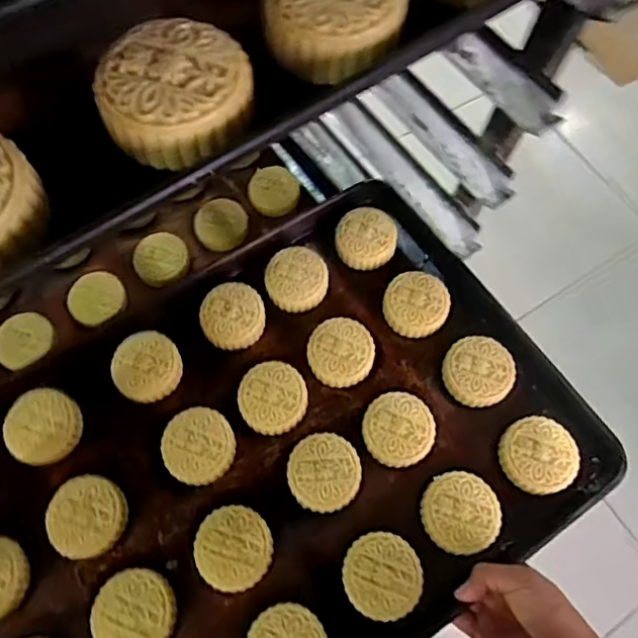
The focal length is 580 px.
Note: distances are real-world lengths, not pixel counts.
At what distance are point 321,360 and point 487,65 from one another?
1.015 feet

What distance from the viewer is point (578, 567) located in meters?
1.347

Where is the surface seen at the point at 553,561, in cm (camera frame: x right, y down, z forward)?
(52.5, 54.0, 136.5)

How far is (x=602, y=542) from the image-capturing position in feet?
4.370

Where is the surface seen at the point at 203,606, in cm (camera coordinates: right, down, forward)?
(-10.2, 25.1, 53.2)

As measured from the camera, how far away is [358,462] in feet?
1.811

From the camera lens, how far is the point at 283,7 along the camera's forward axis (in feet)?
0.845

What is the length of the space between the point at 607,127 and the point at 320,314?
1.503 metres

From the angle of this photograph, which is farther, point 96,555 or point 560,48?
point 96,555

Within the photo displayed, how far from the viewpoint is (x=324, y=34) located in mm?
251

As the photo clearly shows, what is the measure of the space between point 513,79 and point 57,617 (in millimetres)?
568

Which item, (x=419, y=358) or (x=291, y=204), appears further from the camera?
(x=291, y=204)

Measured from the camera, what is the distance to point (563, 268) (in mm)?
1710

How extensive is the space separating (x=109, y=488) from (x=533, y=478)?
1.260ft

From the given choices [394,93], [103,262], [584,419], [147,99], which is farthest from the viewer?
[103,262]

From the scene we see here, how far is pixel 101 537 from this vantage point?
20.67 inches

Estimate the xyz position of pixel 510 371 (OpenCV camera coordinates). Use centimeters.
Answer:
(18.7, 5.0, 58.1)

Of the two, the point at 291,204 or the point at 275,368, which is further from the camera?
the point at 291,204

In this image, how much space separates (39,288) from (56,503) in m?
0.306

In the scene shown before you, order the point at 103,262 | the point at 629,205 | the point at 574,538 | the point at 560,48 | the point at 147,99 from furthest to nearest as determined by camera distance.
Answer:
1. the point at 629,205
2. the point at 574,538
3. the point at 103,262
4. the point at 560,48
5. the point at 147,99

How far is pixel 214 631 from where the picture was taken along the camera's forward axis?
523 mm

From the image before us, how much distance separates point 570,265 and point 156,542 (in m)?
1.490

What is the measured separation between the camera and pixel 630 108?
171.7cm
